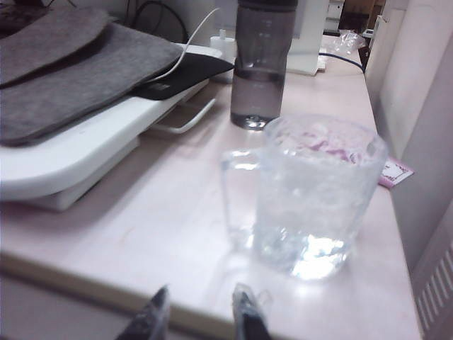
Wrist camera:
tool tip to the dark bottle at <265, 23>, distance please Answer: From the fingertips, the distance to the dark bottle at <265, 23> comes to 34.1 centimetres.
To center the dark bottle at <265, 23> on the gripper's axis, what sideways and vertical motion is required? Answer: To center the dark bottle at <265, 23> on the tool axis, the gripper moves 4.3 centimetres to the right and 4.9 centimetres up.
